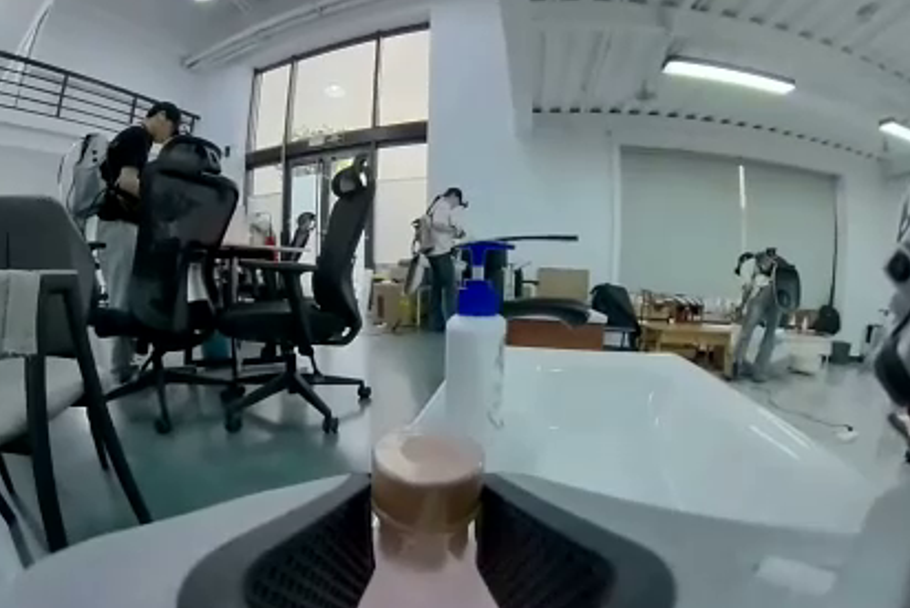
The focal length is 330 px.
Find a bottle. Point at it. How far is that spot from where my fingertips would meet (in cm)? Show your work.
Where the fingertips would meet: at (447, 465), depth ≈ 11.0 cm
Bottle: at (475, 339), depth ≈ 22.7 cm
Forward = object depth − fingertip depth = 22.7 − 11.0 = 11.7 cm
Right of the fingertips ≈ 2.7 cm
Down from the fingertips ≈ -3.5 cm
Straight-line distance = √(forward² + right² + down²) = √(11.7² + 2.7² + (-3.5)²) = 12.5 cm
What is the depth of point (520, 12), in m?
1.73
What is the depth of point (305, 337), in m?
1.17
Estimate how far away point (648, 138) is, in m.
3.38
